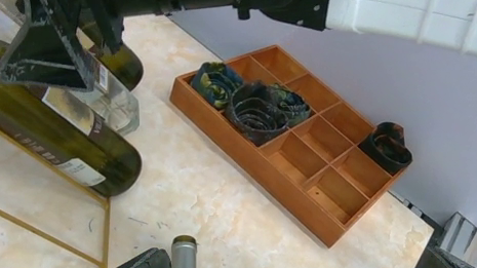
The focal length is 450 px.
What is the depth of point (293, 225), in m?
0.65
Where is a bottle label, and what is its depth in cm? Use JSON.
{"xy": [74, 167], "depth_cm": 48.1}
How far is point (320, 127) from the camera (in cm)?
76.6
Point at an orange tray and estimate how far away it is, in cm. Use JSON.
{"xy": [313, 167], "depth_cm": 71.2}
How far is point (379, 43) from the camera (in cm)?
74.9
